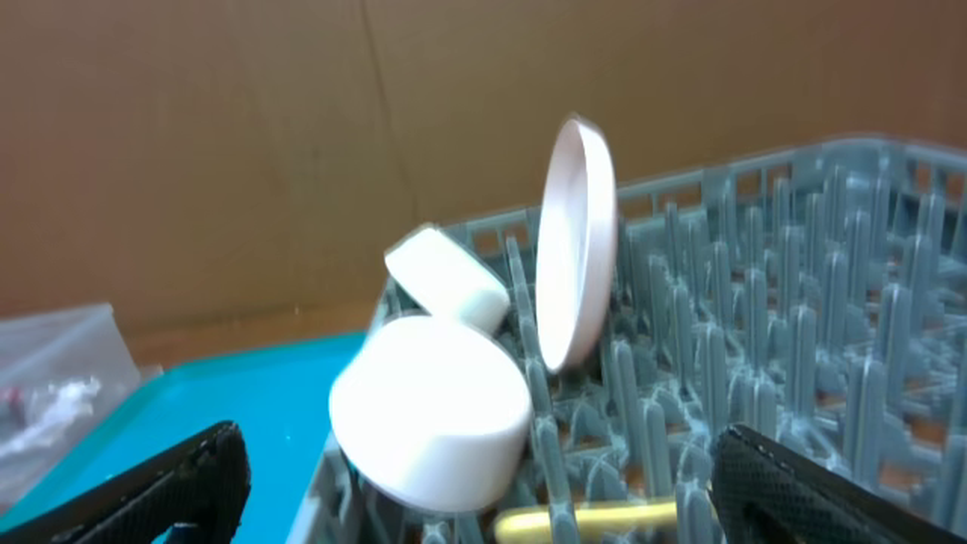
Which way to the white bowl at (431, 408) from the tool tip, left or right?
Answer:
Left
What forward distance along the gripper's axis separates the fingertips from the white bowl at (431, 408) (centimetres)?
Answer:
About 11.9 cm
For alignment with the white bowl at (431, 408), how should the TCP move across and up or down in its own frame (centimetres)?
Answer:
2.4 cm left, 9.1 cm down
